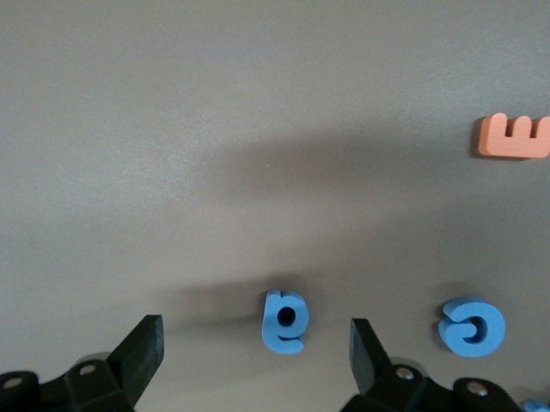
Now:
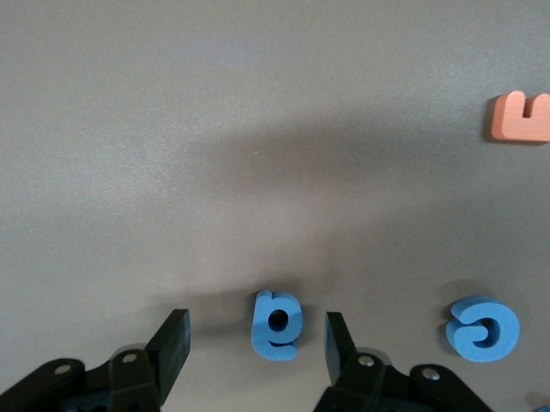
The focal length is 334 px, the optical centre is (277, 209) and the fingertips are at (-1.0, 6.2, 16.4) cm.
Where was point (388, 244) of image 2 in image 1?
[386, 248]
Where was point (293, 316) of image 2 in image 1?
[300, 313]
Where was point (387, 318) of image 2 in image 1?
[385, 316]
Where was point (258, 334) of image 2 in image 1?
[268, 329]
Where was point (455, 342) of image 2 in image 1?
[447, 339]
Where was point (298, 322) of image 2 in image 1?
[304, 318]
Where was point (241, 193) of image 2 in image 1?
[253, 202]
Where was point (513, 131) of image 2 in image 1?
[497, 148]
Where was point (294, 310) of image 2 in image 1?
[301, 307]
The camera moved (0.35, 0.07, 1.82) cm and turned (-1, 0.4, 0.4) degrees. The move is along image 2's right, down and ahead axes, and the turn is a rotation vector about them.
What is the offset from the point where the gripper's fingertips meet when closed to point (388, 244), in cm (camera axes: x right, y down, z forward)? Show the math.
Match in image 1: (386, 248)
Lens distortion: small
Corrected for the turn = (386, 248) rotated by (1, -0.4, -0.4) degrees = (383, 241)
Shift in x = 383 − 388 = -5 px, too small to triangulate
Estimated depth ≈ 16.1 cm
Right of the camera = (x − centre x) × depth / focal length = (388 − 277) × 16.1 / 334 = 5.4 cm
Down from the camera = (y − centre y) × depth / focal length = (244 − 209) × 16.1 / 334 = 1.7 cm
From the fingertips = (right, down, depth) − fingertips = (5.4, 1.7, 16.1) − (-1.0, 6.2, 16.4) = (6.4, -4.5, -0.3) cm
Between the fingers? no
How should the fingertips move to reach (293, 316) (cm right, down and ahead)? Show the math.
Match in image 1: (300, 313)
Lens distortion: small
Corrected for the turn = (300, 313) rotated by (1, -0.4, -0.4) degrees = (298, 306)
Shift in y = 306 − 316 = -10 px
Pixels from centre = 306 − 209 = 97 px
Depth = (focal length × move down − pixels from centre × move ahead) / shift = (334 × 0.07 − 97 × 1.82) / (-10) = (23.38 − 176.54) / (-10) = -153.16 / (-10) = 15.3 cm
Right of the camera = (x − centre x) × depth / focal length = (293 − 277) × 15.3 / 334 = 0.7 cm
Down from the camera = (y − centre y) × depth / focal length = (316 − 209) × 15.3 / 334 = 4.9 cm
From the fingertips = (right, down, depth) − fingertips = (0.7, 4.9, 15.3) − (-1.0, 6.2, 16.4) = (1.7, -1.3, -1.1) cm
Between the fingers? maybe
